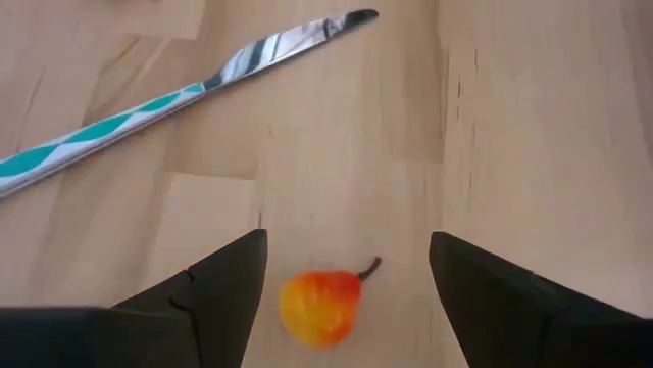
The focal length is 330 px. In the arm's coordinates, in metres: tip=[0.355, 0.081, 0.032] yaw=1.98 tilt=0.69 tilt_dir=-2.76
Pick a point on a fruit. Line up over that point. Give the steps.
Fruit: at (320, 294)
Where the gripper would land: (343, 259)
Gap right in the picture: about -0.011 m
Gap up in the picture: about -0.016 m
Picture right, in the arm's axes = (cos(yaw), sin(yaw)) = (cos(1.98), sin(1.98)) = (-0.398, 0.917)
Picture up, in the arm's axes = (-sin(yaw), cos(yaw)) = (-0.917, -0.398)
Move = gap right * picture right + gap up * picture up = -0.011 * (-0.398, 0.917) + (-0.016) * (-0.917, -0.398) = (0.019, -0.004) m
Target = tip + move = (0.355, 0.081) + (0.019, -0.004) = (0.374, 0.077) m
Length of the move = sqrt(0.019^2 + (-0.004)^2) = 0.019 m
Lined up before the move (within 0.02 m)? 0.019 < 0.02, so yes
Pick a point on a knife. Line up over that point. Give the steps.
Knife: at (39, 162)
Where the gripper would land: (343, 259)
Gap right in the picture: about -0.142 m
Gap up in the picture: about 0.042 m
Picture right, in the arm's axes = (cos(yaw), sin(yaw)) = (cos(1.98), sin(1.98)) = (-0.398, 0.917)
Picture up, in the arm's axes = (-sin(yaw), cos(yaw)) = (-0.917, -0.398)
Move = gap right * picture right + gap up * picture up = -0.142 * (-0.398, 0.917) + 0.042 * (-0.917, -0.398) = (0.018, -0.147) m
Target = tip + move = (0.355, 0.081) + (0.018, -0.147) = (0.373, -0.066) m
Length of the move = sqrt(0.018^2 + (-0.147)^2) = 0.148 m
Lined up before the move (within 0.02 m)? 0.148 >= 0.02, so no
